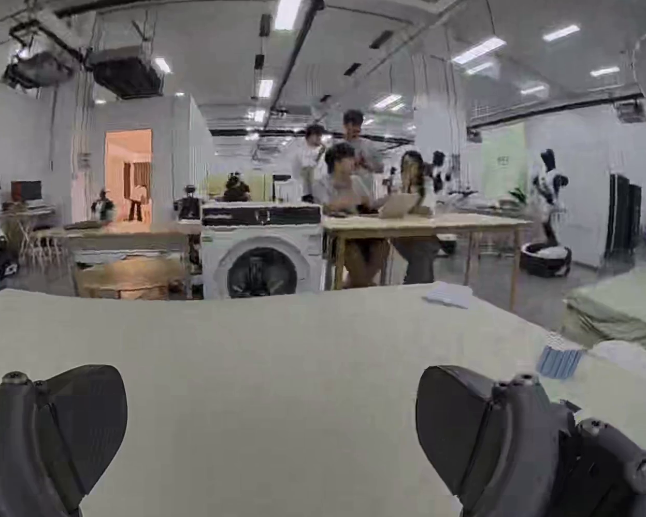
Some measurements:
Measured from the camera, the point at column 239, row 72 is 732.2 cm away.
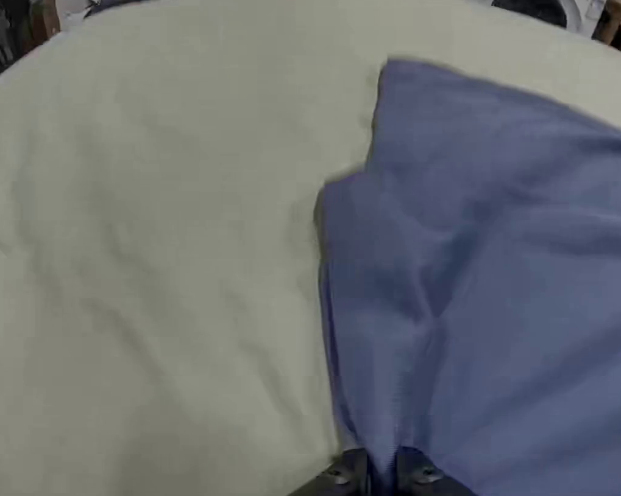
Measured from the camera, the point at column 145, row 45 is 36.4 cm away.
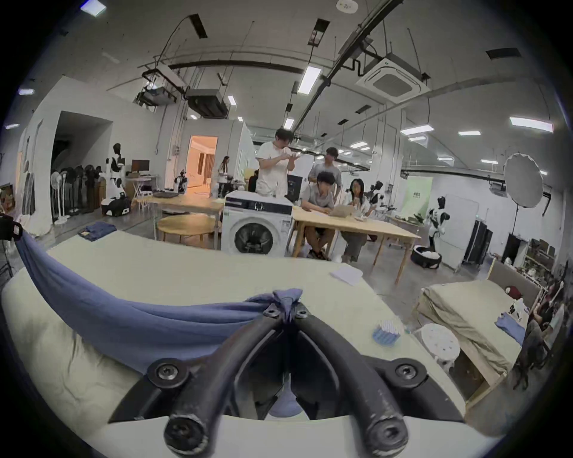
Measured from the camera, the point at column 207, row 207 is 134.0 cm away.
